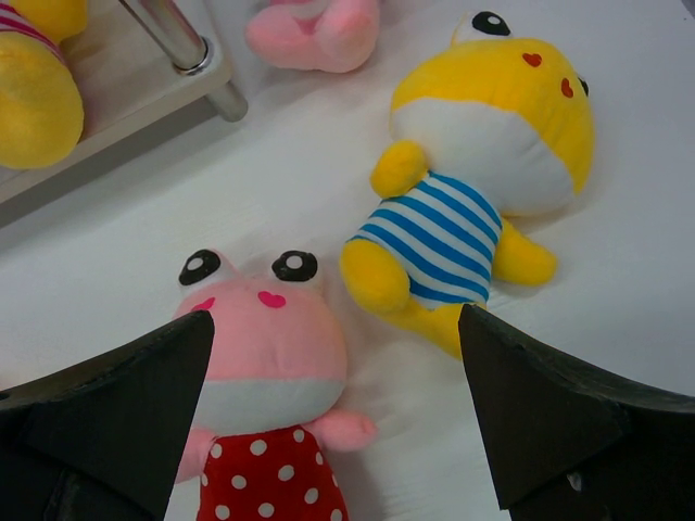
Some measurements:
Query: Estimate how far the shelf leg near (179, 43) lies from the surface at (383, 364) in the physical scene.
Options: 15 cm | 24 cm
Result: 24 cm
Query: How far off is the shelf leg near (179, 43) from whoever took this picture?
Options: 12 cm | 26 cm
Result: 26 cm
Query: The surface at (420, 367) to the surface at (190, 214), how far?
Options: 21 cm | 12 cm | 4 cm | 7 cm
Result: 21 cm
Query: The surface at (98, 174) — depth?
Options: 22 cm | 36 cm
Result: 36 cm
